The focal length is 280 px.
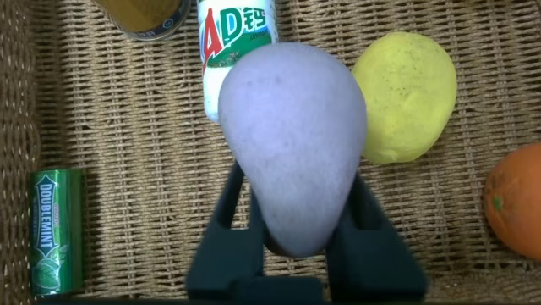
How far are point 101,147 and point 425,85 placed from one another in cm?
21.9

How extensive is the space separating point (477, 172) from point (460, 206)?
27 mm

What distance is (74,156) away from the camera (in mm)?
203

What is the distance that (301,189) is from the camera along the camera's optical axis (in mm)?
72

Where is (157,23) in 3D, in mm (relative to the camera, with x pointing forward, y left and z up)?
(188, 76, 91)

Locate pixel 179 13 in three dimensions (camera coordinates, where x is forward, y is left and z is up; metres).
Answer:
(0.194, 0.063, 0.101)

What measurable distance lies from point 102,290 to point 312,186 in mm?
200

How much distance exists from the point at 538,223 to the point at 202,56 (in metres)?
0.208

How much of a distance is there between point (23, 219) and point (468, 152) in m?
0.312

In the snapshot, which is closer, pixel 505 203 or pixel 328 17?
pixel 505 203

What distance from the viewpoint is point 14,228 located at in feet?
0.579

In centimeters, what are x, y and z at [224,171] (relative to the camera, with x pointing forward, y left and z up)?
(19.9, 3.2, -1.2)

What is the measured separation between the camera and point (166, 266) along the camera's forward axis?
196mm

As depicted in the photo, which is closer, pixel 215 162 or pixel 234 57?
pixel 234 57

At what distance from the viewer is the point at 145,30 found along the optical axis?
19.1 centimetres

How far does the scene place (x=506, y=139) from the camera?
0.195 meters

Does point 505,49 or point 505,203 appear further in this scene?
point 505,49

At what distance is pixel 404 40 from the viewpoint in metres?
0.153

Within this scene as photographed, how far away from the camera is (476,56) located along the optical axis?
0.200m

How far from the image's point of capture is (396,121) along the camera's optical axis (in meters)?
0.149

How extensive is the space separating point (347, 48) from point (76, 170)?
0.706ft
